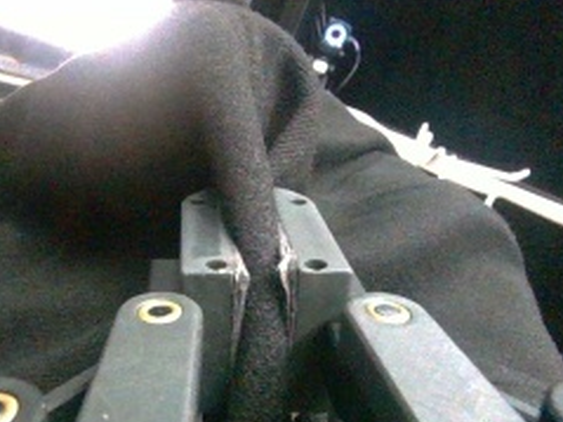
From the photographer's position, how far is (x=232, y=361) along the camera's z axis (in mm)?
81

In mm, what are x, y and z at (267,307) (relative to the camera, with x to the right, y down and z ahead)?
(-3, 16, 84)

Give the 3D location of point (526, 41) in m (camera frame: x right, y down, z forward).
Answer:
(0.648, -0.458, 1.502)

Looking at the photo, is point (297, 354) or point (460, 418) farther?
point (297, 354)

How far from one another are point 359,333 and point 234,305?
0.065 ft

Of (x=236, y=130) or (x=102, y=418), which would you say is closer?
(x=102, y=418)

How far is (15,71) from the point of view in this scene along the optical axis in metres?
1.201

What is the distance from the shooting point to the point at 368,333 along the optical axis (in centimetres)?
7.2

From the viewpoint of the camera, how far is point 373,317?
7.5cm

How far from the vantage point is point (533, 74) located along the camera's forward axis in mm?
1474

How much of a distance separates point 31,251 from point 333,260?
0.291 ft

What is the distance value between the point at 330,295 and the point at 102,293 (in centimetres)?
6.0

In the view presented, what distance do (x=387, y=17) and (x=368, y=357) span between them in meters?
1.862

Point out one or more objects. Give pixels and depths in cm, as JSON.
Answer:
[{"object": "cap", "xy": [85, 203], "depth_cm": 13.3}]

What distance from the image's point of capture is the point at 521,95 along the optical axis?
147.9 cm

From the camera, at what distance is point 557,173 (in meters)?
1.387

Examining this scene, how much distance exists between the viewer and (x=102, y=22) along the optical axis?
59.17 inches
